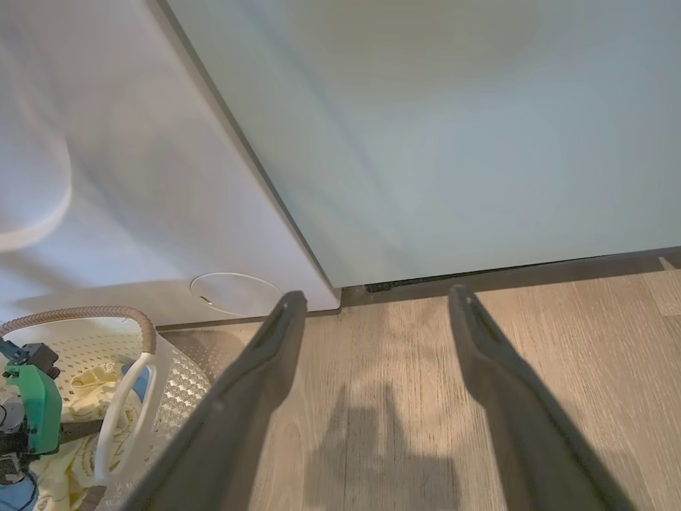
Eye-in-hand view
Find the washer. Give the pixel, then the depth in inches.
(125, 178), 11.2 inches
